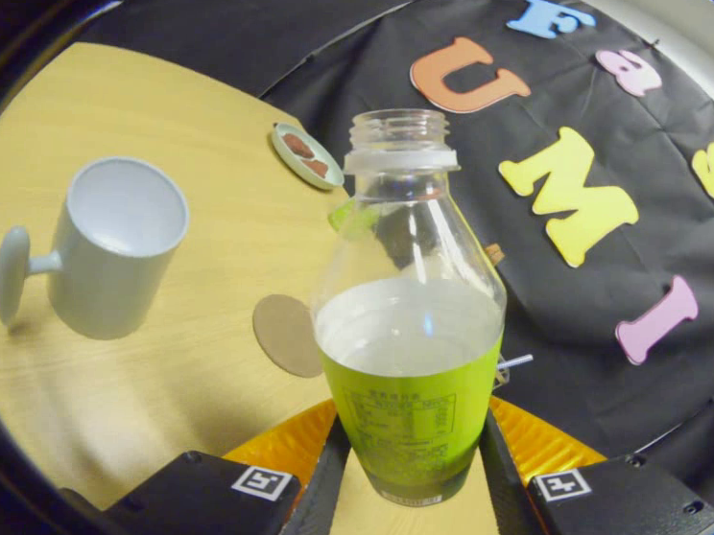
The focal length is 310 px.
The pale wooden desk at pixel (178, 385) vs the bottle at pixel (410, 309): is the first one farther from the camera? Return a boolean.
True
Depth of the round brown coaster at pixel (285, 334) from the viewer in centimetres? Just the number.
31.5
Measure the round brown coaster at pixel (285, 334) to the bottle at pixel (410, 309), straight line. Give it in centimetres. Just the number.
26.1
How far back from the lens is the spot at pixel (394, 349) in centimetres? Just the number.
7.9
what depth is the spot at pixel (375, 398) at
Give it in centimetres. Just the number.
8.3
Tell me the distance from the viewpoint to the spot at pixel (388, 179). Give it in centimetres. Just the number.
8.4
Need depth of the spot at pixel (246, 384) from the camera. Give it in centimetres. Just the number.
23.3
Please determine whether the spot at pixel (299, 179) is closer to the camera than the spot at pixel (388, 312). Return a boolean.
False
